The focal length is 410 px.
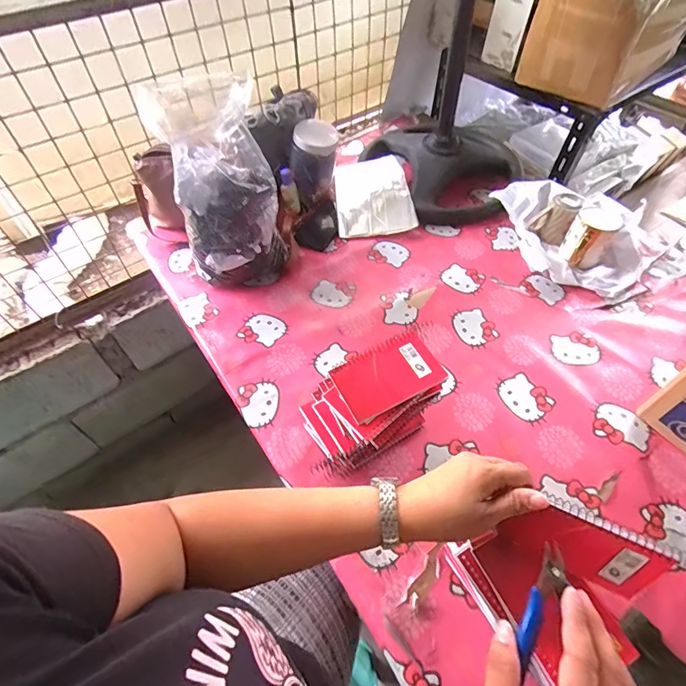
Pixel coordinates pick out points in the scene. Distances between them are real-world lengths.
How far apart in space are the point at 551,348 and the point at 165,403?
1.058 meters

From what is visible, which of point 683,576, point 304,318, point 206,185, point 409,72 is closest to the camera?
point 683,576

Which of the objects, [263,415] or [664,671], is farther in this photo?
[263,415]

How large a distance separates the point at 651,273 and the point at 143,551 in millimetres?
950

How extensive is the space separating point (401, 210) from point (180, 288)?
49.9 cm

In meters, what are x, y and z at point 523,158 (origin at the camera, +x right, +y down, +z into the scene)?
(0.500, -0.511, 1.139)

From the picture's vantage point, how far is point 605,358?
2.302 feet

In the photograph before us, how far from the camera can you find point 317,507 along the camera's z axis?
1.186 ft

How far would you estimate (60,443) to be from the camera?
1.117m

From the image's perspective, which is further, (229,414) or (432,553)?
(229,414)

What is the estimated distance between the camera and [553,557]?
12.39 inches

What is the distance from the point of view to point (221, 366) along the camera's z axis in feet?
2.332

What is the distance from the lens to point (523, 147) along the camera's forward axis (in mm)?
1161

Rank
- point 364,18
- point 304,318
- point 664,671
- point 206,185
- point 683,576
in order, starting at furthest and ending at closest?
point 364,18 → point 304,318 → point 206,185 → point 683,576 → point 664,671

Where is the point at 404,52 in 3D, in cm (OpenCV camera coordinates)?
(16.3, -76.5, 108.1)

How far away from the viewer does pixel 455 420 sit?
639 millimetres

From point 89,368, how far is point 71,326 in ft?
0.363

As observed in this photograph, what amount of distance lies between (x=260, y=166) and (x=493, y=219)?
534mm

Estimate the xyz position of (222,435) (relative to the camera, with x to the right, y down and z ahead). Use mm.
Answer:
(-417, 321, 1424)

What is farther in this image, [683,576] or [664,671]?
[683,576]

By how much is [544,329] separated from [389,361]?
367 mm

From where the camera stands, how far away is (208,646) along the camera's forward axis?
241 mm

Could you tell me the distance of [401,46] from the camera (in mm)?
1069
